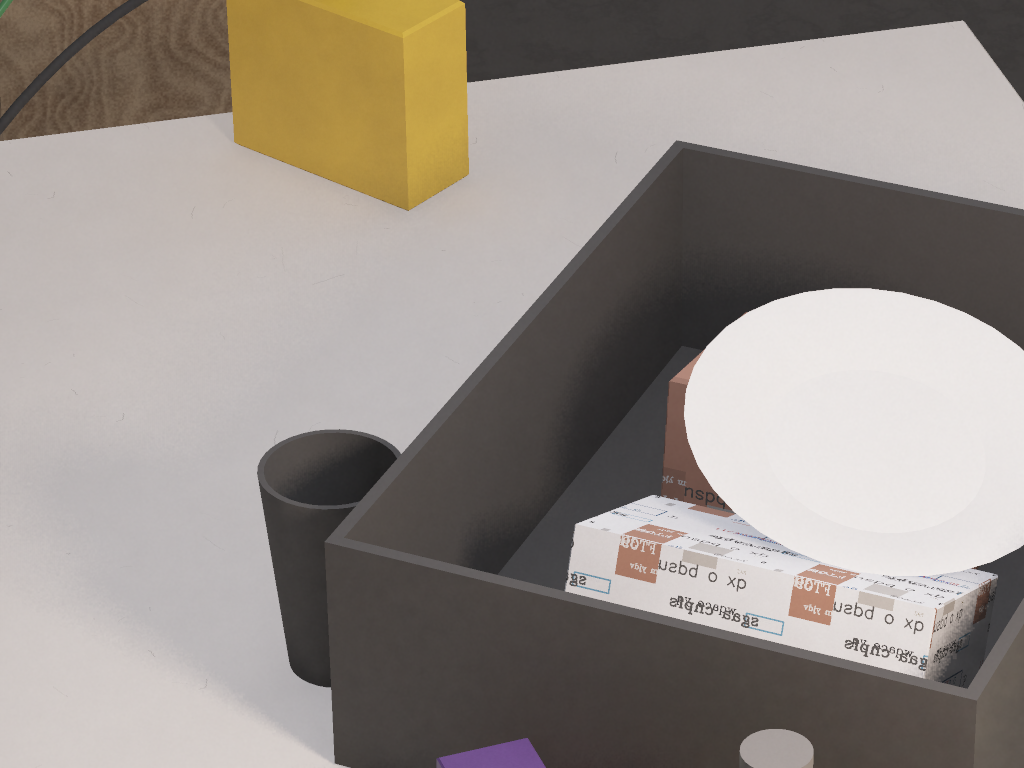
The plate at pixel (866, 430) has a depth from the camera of 2.00 m.
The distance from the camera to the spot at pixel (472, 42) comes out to 3.91 m.
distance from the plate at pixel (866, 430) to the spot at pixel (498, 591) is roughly 0.23 m
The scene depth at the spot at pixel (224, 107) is 3.34 m.
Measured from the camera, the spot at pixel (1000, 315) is 2.16 m away.
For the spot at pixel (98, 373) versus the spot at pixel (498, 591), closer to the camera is the spot at pixel (498, 591).
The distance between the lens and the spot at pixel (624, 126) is 2.46 m.
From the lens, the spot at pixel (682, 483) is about 2.09 m away.
